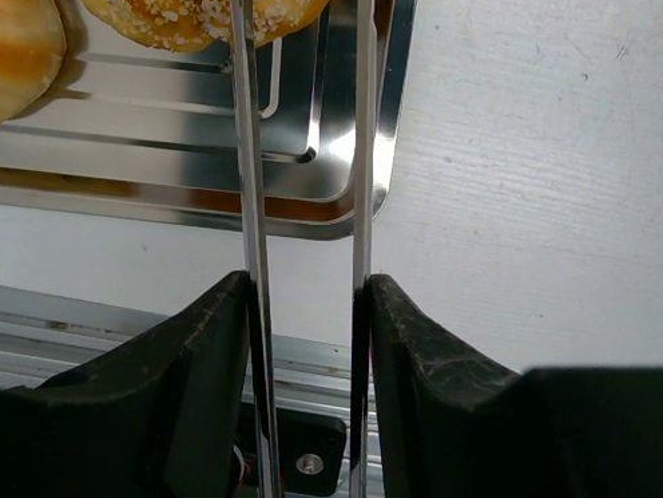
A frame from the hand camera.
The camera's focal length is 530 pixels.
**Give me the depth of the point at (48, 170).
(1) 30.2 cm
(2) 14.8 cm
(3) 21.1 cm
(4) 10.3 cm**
1

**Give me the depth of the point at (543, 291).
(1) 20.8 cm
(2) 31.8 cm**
2

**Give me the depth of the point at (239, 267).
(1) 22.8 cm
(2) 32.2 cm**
2

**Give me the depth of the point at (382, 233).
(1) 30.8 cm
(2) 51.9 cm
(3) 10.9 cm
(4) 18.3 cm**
1

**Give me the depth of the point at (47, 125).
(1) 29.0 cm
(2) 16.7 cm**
1

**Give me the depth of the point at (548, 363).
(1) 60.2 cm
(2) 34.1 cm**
2

